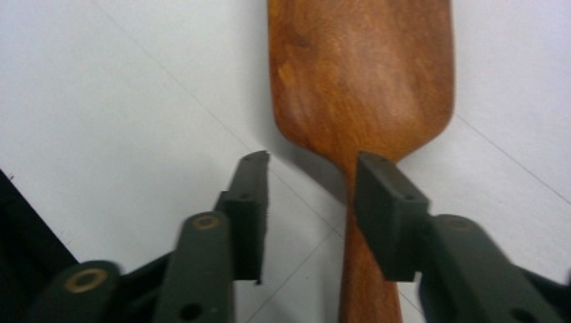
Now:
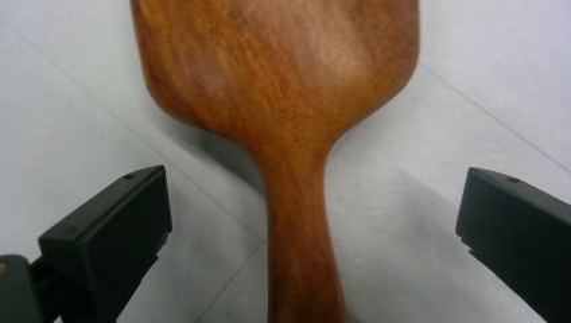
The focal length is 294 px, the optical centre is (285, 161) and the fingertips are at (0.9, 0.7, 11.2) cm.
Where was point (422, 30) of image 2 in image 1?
[456, 94]
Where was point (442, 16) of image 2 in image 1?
[470, 78]
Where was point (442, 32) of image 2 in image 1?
[470, 90]
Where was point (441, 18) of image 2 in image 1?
[469, 79]
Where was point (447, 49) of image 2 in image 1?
[473, 102]
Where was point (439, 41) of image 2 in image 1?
[467, 96]
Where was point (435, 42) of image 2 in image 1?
[464, 96]
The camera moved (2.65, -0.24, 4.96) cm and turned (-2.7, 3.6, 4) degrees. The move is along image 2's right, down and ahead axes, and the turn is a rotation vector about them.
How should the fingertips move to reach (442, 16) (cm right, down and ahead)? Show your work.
In image 1: (470, 78)
Lens distortion: small
Corrected for the turn = (470, 78) rotated by (2.7, -3.6, -4) degrees = (441, 54)
Shift in y = 54 - 16 = 38 px
Pixels from centre = 54 - 161 = -107 px
Depth = (focal length · move down - pixels from centre · move ahead) / shift = (294 · (-0.24) - (-107) · 4.96) / 38 = (-70.56 - (-530.72)) / 38 = 460.16 / 38 = 12.1 cm
Right of the camera = (x - centre x) · depth / focal length = (442 - 285) · 12.1 / 294 = 6.5 cm
Down from the camera = (y - centre y) · depth / focal length = (16 - 161) · 12.1 / 294 = -6.0 cm
Offset = (right, down, depth) - fingertips = (6.5, -6.0, 12.1) - (0.9, 0.7, 11.2) = (5.6, -6.7, 0.9) cm
Between the fingers? no
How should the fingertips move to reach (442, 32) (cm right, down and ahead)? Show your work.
In image 1: (470, 90)
Lens distortion: small
Corrected for the turn = (470, 90) rotated by (2.7, -3.6, -4) degrees = (442, 66)
Shift in y = 66 - 32 = 34 px
Pixels from centre = 66 - 161 = -95 px
Depth = (focal length · move down - pixels from centre · move ahead) / shift = (294 · (-0.24) - (-95) · 4.96) / 34 = (-70.56 - (-471.2)) / 34 = 400.64 / 34 = 11.8 cm
Right of the camera = (x - centre x) · depth / focal length = (442 - 285) · 11.8 / 294 = 6.3 cm
Down from the camera = (y - centre y) · depth / focal length = (32 - 161) · 11.8 / 294 = -5.2 cm
Offset = (right, down, depth) - fingertips = (6.3, -5.2, 11.8) - (0.9, 0.7, 11.2) = (5.4, -5.9, 0.6) cm
Between the fingers? no
